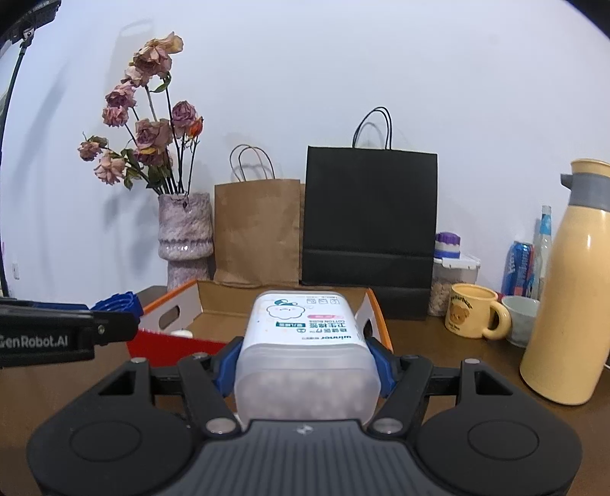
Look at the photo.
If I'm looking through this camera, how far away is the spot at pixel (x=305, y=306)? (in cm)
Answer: 14.5 centimeters
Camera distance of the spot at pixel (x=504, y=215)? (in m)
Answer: 0.558 meters
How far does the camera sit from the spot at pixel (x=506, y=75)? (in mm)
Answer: 453 millimeters
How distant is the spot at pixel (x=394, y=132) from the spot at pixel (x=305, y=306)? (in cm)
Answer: 56.9 centimeters
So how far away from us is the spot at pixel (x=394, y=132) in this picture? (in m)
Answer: 0.557 meters
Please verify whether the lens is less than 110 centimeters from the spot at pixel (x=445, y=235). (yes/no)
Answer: yes
